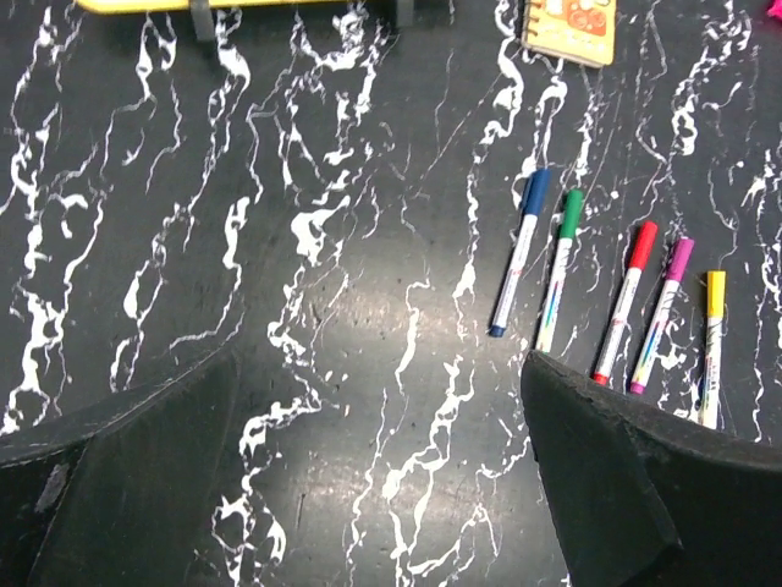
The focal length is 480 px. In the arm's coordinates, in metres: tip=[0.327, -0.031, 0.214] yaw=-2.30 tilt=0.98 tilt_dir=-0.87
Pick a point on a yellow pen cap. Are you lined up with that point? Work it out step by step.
Yellow pen cap: at (715, 281)
Spot straight below the gripper: (322, 348)
Gap right in the image ≈ 0.329 m
Gap up in the image ≈ 0.058 m
Image right, in the arm's axes = (cos(yaw), sin(yaw)) = (cos(-2.30), sin(-2.30)) = (-0.666, -0.746)
Image up, in the arm's axes = (-sin(yaw), cos(yaw)) = (0.746, -0.666)
Move = gap right × image right + gap up × image up = 0.329 × (-0.666, -0.746) + 0.058 × (0.746, -0.666) = (-0.176, -0.284) m
Goal = tip + move = (0.327, -0.031) + (-0.176, -0.284) = (0.151, -0.315) m
Length of the move = √((-0.176)² + (-0.284)²) = 0.334 m
Lined up (within 0.02 m)? 0.334 ≥ 0.02, so no
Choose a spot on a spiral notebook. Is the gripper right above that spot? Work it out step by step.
Spiral notebook: at (568, 29)
Spot straight below the gripper: (322, 348)
Gap right in the image ≈ 0.198 m
Gap up in the image ≈ 0.267 m
Image right, in the arm's axes = (cos(yaw), sin(yaw)) = (cos(-2.30), sin(-2.30)) = (-0.666, -0.746)
Image up, in the arm's axes = (-sin(yaw), cos(yaw)) = (0.746, -0.666)
Move = gap right × image right + gap up × image up = 0.198 × (-0.666, -0.746) + 0.267 × (0.746, -0.666) = (0.067, -0.326) m
Goal = tip + move = (0.327, -0.031) + (0.067, -0.326) = (0.394, -0.357) m
Length of the move = √(0.067² + (-0.326)²) = 0.333 m
Lined up (within 0.02 m)? 0.333 ≥ 0.02, so no
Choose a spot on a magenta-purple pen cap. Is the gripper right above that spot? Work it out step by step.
Magenta-purple pen cap: at (682, 247)
Spot straight below the gripper: (322, 348)
Gap right in the image ≈ 0.298 m
Gap up in the image ≈ 0.087 m
Image right, in the arm's axes = (cos(yaw), sin(yaw)) = (cos(-2.30), sin(-2.30)) = (-0.666, -0.746)
Image up, in the arm's axes = (-sin(yaw), cos(yaw)) = (0.746, -0.666)
Move = gap right × image right + gap up × image up = 0.298 × (-0.666, -0.746) + 0.087 × (0.746, -0.666) = (-0.134, -0.280) m
Goal = tip + move = (0.327, -0.031) + (-0.134, -0.280) = (0.193, -0.311) m
Length of the move = √((-0.134)² + (-0.280)²) = 0.310 m
Lined up (within 0.02 m)? 0.310 ≥ 0.02, so no
